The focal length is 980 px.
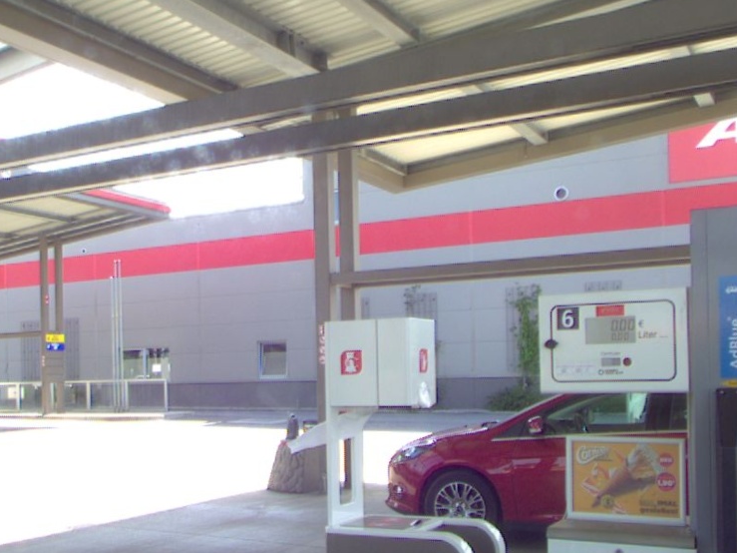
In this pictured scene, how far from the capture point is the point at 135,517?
9.68 m

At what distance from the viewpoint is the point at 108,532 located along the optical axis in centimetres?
864

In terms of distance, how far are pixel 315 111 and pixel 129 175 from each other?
5.14ft

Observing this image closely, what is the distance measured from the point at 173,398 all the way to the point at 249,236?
21.8 ft

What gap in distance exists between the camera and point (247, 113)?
4178 mm

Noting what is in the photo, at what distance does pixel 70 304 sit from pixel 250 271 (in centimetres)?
863

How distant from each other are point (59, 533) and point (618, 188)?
24599 millimetres

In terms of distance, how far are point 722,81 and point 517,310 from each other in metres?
27.5

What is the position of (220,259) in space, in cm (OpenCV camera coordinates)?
(-551, -64, 3602)

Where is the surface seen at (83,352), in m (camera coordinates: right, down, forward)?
(-11.59, 2.91, 38.40)

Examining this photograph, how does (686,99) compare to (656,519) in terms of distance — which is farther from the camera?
(686,99)

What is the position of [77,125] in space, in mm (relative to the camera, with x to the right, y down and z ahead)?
(-1395, -700, 4593)

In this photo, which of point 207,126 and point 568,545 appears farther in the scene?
point 568,545

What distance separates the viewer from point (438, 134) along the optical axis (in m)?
4.71

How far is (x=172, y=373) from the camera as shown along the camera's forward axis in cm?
3650

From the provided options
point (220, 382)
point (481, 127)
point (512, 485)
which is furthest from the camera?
point (220, 382)

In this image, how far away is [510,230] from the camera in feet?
104

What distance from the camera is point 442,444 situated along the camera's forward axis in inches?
339

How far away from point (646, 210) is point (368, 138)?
87.4 feet

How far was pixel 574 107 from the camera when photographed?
14.4 ft

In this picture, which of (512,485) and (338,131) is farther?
(512,485)

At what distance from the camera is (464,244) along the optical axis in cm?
3228

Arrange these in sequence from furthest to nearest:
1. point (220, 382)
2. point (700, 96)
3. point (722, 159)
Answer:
1. point (220, 382)
2. point (722, 159)
3. point (700, 96)
